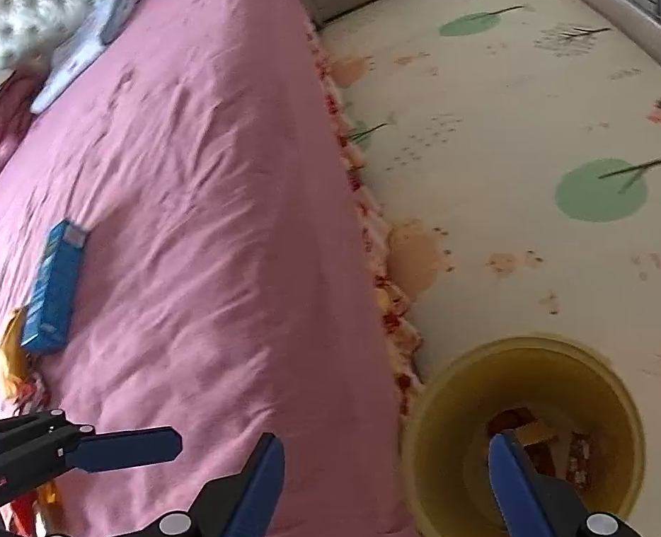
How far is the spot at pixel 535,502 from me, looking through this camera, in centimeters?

7.6

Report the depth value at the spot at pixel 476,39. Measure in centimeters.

112.3

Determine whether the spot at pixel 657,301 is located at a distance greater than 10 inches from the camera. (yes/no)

Yes

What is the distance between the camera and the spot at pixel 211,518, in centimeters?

7.8

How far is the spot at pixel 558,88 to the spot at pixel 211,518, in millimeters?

1141

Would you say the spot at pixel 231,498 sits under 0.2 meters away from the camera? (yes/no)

Yes

